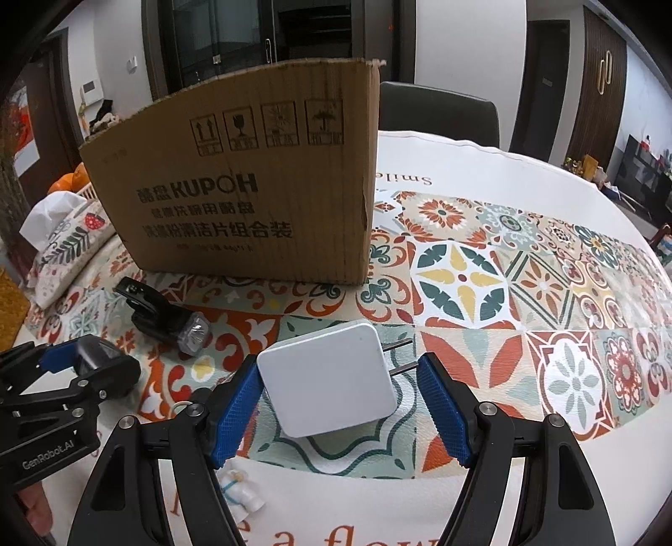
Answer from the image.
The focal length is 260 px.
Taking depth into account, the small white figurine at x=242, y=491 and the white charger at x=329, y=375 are eight centimetres apart.
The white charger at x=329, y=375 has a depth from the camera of ten centimetres.
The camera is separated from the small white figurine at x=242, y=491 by nine centimetres.
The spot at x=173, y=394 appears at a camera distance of fourteen centimetres.
